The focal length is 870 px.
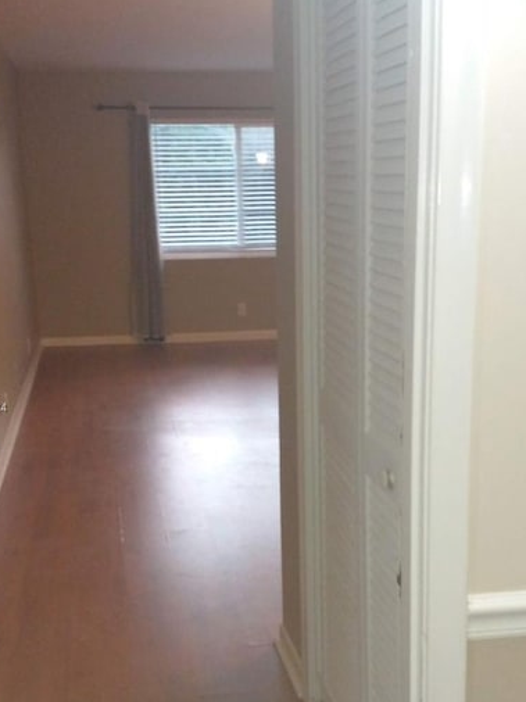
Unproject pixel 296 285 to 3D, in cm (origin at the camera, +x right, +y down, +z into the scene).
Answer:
(9, -17, 225)

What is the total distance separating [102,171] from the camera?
7.66 meters

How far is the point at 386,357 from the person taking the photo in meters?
1.67

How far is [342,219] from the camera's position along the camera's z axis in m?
1.93

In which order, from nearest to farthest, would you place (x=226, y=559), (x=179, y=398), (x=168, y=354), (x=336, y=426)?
(x=336, y=426)
(x=226, y=559)
(x=179, y=398)
(x=168, y=354)

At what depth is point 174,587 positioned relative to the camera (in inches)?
123

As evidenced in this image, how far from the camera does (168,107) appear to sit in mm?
7607

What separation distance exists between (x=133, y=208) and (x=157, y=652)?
5481 millimetres

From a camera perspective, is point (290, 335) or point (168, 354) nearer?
point (290, 335)

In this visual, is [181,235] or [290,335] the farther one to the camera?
[181,235]

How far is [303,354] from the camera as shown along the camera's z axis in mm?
2244

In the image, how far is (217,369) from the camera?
22.7 ft

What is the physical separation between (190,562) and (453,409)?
94.0 inches

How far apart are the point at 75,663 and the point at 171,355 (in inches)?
193

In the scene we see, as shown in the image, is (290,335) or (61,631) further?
(61,631)

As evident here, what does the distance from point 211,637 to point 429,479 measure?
5.98 ft

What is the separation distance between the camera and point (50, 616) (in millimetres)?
2939

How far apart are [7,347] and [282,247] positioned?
3209 millimetres

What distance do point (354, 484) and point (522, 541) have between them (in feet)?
2.41

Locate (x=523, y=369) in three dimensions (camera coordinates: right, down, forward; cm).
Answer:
(35, 3, 118)

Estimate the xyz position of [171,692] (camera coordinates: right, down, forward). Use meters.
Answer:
(-0.27, 0.99, 2.47)

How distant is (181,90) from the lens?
7.65 meters

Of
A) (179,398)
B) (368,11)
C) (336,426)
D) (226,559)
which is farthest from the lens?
(179,398)
